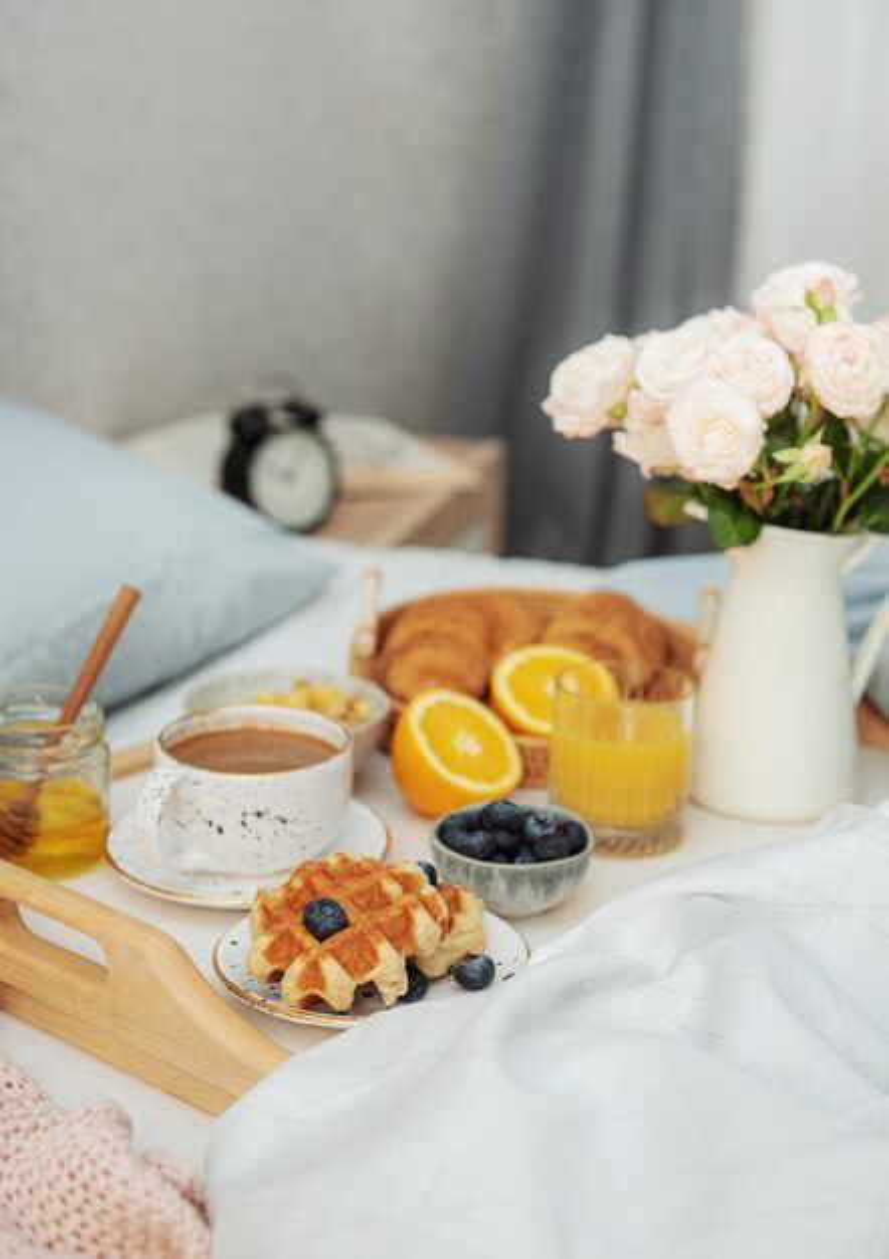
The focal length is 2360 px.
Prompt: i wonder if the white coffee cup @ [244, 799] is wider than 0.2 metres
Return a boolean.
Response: false

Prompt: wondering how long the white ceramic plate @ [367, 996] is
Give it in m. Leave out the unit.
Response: 0.15

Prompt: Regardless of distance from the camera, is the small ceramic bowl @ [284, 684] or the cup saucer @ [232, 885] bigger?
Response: cup saucer

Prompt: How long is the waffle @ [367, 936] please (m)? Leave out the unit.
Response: 0.11

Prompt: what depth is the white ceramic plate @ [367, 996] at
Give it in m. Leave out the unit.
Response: 1.17

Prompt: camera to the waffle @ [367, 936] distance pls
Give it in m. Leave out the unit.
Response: 1.14

